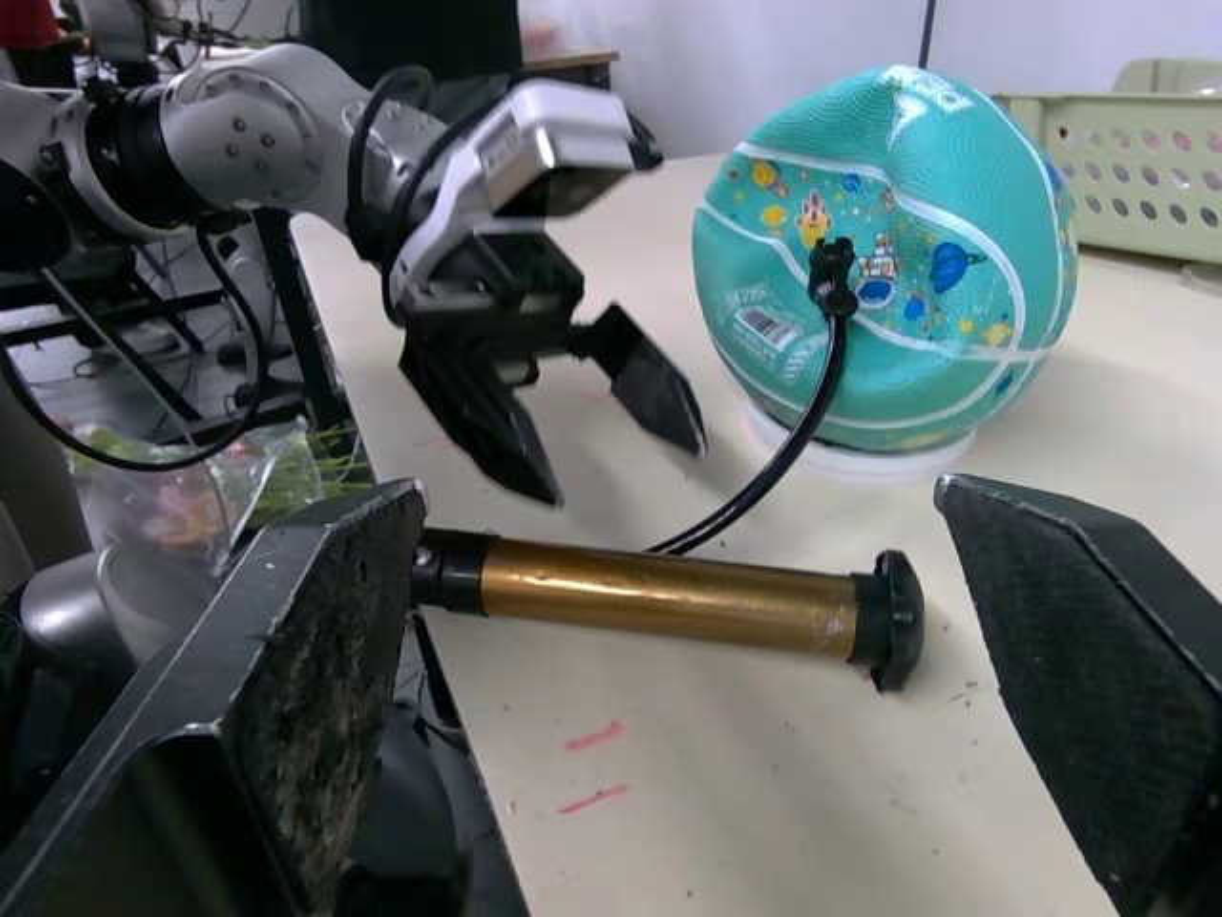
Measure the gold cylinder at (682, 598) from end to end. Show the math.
Physical size ≈ 12.8 cm
Opposite edges: (483, 574), (857, 619)
Size in pixels = sqrt((857 - 483)^2 + (619 - 574)^2) = 377 px
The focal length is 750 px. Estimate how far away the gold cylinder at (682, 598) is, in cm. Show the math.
Distance = focal length * physical size / size in pixels = 750 * 12.8 / 377 = 25.5 cm
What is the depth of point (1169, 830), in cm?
6.2
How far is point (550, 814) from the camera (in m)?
0.22
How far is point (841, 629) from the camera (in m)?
0.24
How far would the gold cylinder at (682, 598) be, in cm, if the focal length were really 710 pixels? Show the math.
Distance = focal length * physical size / size in pixels = 710 * 12.8 / 377 = 24.1 cm
